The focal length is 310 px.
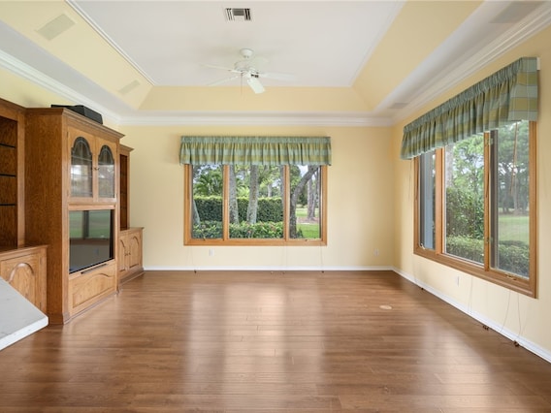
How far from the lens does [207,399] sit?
198 cm

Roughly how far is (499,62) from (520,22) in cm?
41

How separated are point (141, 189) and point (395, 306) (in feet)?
15.1

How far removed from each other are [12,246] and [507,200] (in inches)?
191

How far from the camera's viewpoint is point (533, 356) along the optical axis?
2.51 m

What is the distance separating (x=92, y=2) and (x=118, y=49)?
2.83 ft

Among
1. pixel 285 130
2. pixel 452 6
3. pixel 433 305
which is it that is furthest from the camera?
pixel 285 130

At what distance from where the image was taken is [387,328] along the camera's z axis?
3093 millimetres

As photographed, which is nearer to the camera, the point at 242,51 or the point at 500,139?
the point at 500,139

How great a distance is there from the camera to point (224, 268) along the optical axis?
567cm

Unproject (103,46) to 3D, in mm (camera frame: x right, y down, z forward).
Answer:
(-1989, -1855, 3601)

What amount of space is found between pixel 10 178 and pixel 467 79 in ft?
16.3

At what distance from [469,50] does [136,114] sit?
4.99 metres

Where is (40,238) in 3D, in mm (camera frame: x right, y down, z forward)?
(-2448, 328, 3250)

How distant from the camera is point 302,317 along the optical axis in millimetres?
3363

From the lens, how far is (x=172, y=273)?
540 centimetres

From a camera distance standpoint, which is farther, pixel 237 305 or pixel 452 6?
pixel 237 305

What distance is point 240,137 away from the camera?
219 inches

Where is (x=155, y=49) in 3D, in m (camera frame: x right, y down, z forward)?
(-1.45, -1.90, 3.78)

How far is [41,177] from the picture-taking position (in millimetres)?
3244

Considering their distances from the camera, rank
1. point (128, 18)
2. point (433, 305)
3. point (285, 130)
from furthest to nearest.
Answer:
point (285, 130), point (433, 305), point (128, 18)

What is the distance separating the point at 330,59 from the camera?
4009mm

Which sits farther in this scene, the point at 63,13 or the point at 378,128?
the point at 378,128
